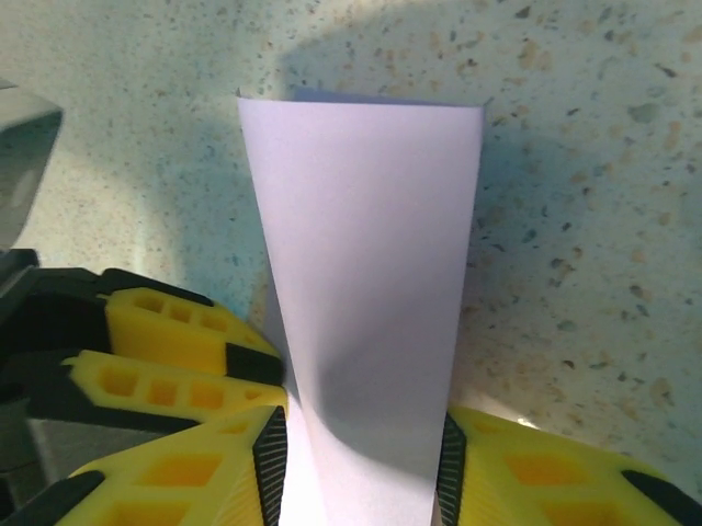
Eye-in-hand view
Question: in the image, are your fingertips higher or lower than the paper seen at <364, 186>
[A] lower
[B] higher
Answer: A

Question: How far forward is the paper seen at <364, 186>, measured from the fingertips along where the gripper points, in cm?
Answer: 1.6 centimeters

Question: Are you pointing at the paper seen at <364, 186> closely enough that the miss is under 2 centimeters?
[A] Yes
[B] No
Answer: B

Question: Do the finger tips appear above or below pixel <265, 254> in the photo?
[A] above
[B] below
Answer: B

